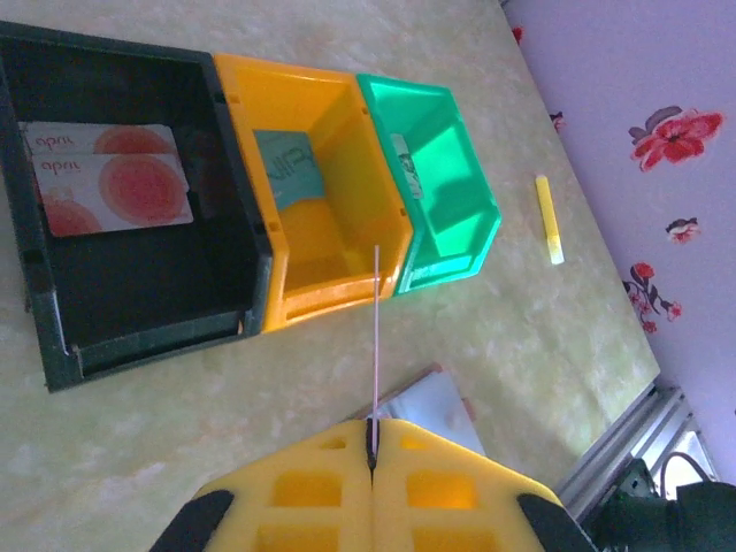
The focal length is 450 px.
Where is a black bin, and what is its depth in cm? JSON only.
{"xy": [138, 309], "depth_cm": 28.3}
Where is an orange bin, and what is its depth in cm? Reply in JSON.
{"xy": [334, 259], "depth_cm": 38.8}
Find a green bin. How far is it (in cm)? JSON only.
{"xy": [459, 230], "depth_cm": 45.2}
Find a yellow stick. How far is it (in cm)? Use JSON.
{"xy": [550, 219], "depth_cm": 62.2}
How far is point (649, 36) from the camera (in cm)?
65.9
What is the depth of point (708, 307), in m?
0.675
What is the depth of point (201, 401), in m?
0.296
